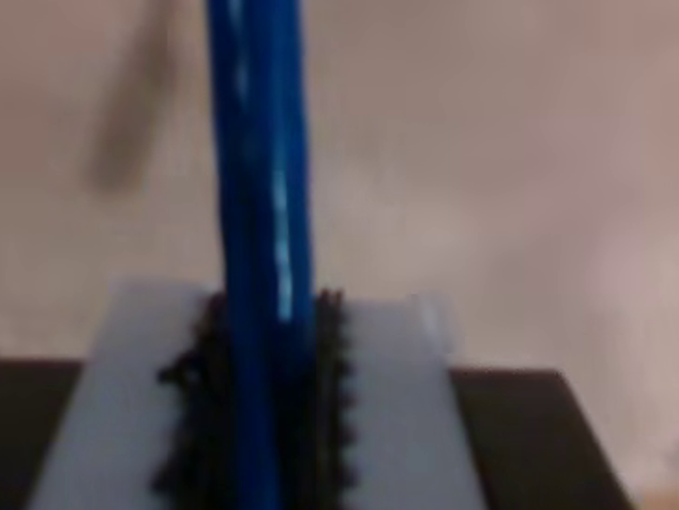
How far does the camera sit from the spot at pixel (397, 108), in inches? Approximately 11 in.
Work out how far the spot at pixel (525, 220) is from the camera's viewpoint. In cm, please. 32 cm.
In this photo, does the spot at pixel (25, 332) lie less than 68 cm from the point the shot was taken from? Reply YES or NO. YES.
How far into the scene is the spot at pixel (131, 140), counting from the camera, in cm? It's roughly 27 cm from the lens.
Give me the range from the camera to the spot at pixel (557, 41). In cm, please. It's roughly 28 cm from the lens.
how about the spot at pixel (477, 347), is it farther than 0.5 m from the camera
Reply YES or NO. NO.
